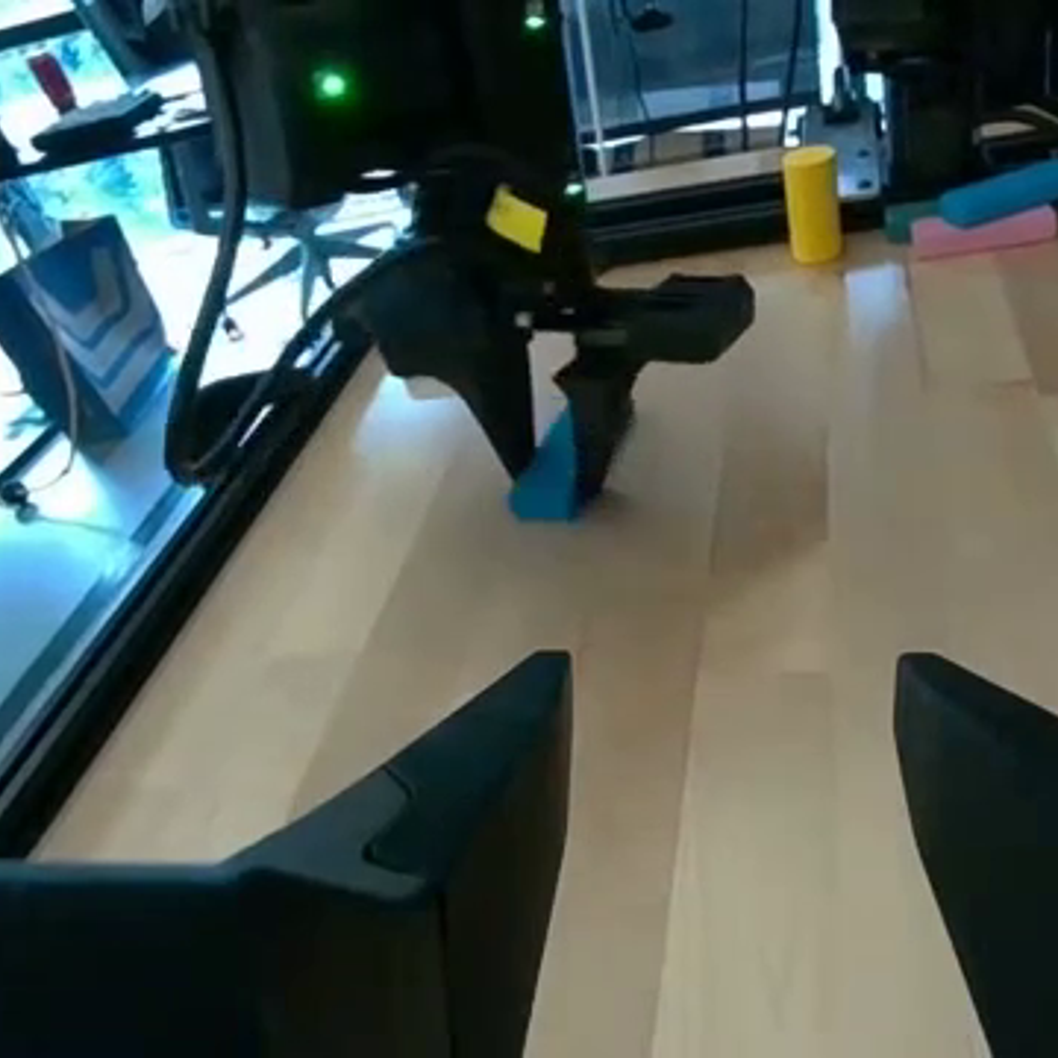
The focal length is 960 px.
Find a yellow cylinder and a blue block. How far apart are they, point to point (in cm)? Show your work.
Yellow cylinder: pixel (812, 216), depth ≈ 54.3 cm
Blue block: pixel (1047, 180), depth ≈ 51.8 cm
Gap in the image plane ≈ 12.5 cm
Depth gap = 54.3 - 51.8 = 2.5 cm
Total distance = √(gap in the image plane² + depth gap²) = √(12.5² + 2.5²) = 12.7 cm
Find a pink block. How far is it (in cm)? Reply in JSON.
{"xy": [944, 239], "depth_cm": 52.5}
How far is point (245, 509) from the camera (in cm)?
47.6
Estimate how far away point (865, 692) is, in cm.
31.3
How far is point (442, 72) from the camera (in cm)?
33.7
